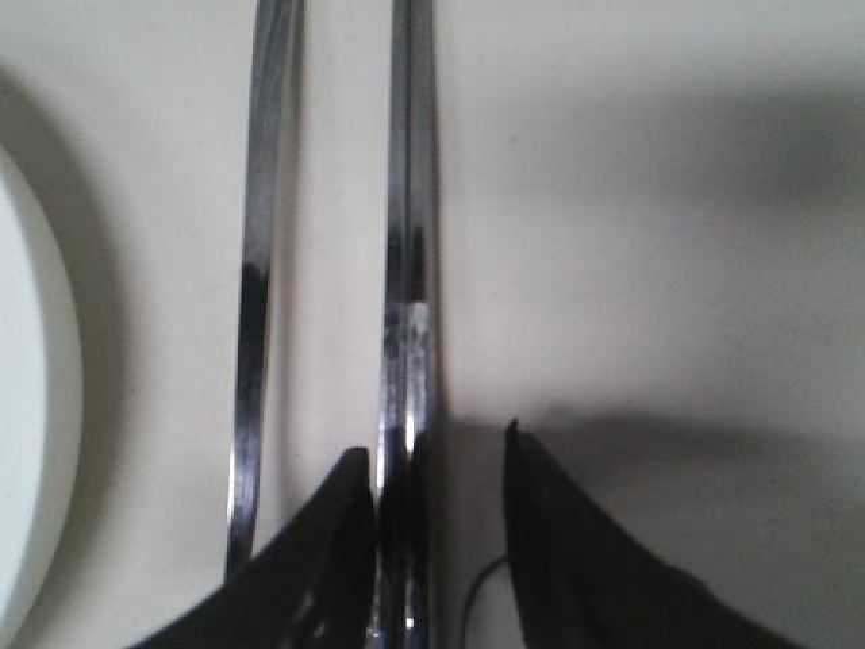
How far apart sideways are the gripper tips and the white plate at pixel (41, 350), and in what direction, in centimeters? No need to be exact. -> 8 left
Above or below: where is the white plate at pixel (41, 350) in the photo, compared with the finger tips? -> above
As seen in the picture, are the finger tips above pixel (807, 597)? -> yes
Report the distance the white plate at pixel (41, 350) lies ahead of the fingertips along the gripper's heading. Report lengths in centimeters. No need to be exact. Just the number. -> 3
